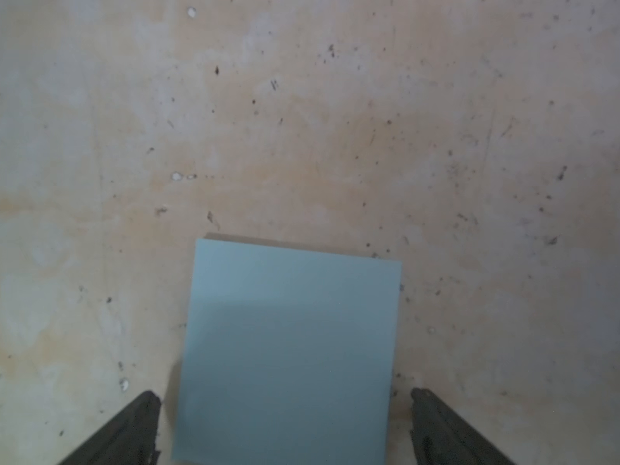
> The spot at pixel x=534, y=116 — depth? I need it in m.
0.107 m.
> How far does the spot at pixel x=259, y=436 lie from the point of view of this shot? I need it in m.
Roughly 0.088 m.
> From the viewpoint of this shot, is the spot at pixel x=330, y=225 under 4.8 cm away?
no
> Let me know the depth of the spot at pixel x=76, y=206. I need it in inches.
It's 3.8 in away.
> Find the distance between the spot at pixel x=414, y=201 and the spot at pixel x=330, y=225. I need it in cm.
It's about 3.2 cm.
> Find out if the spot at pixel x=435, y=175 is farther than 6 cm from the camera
yes
